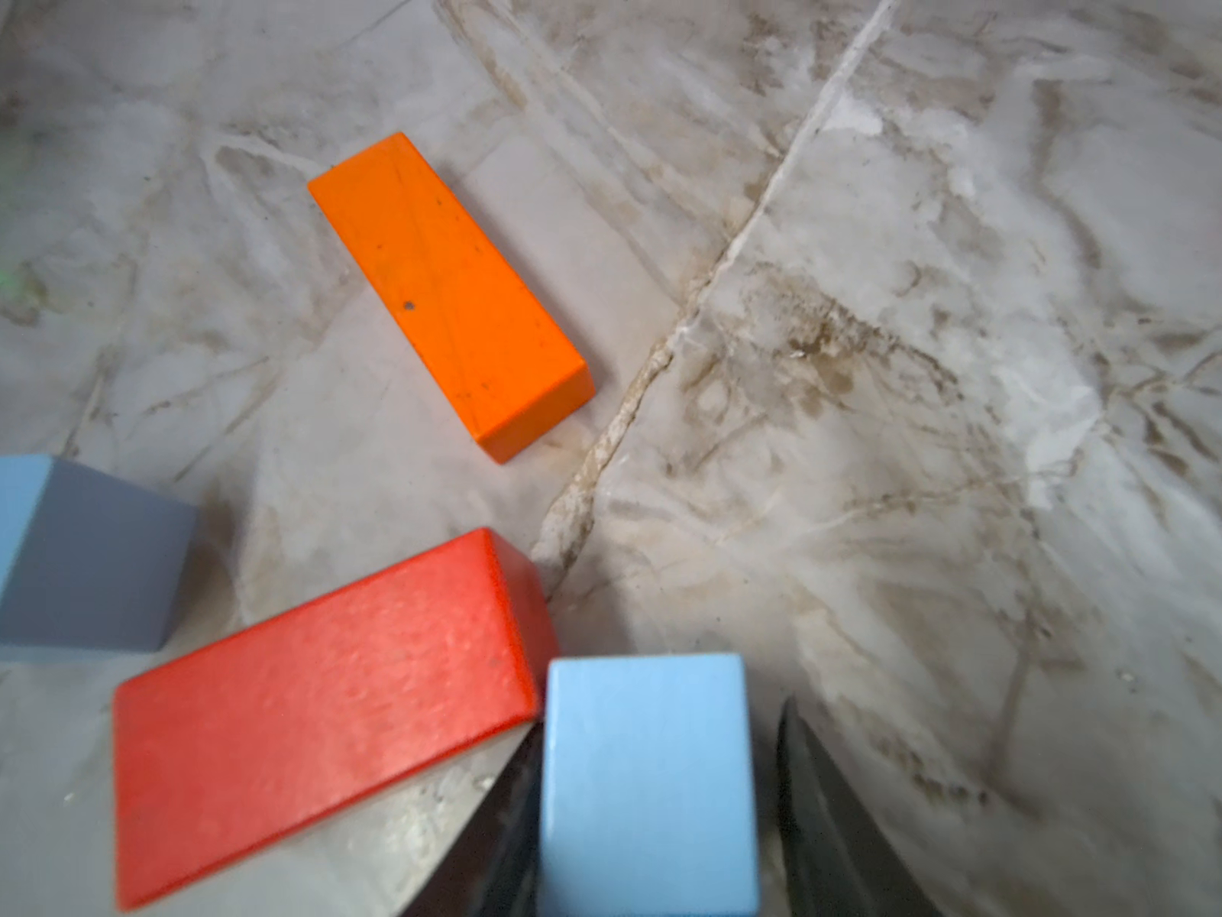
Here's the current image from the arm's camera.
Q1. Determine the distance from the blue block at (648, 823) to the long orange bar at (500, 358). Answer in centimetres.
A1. 8.7cm.

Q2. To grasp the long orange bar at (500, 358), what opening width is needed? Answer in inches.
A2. 1.1in.

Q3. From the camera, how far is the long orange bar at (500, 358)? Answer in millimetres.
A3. 113mm.

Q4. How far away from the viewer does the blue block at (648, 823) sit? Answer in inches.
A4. 2.7in.

